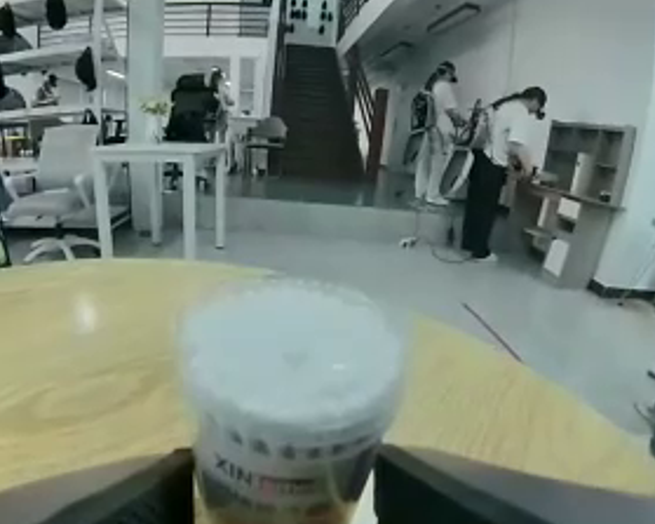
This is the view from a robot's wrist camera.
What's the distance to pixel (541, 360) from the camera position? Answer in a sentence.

Pixel (541, 360) is at a depth of 5.2 ft.

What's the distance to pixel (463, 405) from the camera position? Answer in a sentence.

Pixel (463, 405) is at a depth of 0.6 ft.

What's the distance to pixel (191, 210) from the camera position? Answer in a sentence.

Pixel (191, 210) is at a depth of 5.6 ft.

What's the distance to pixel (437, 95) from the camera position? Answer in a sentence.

Pixel (437, 95) is at a depth of 11.4 ft.

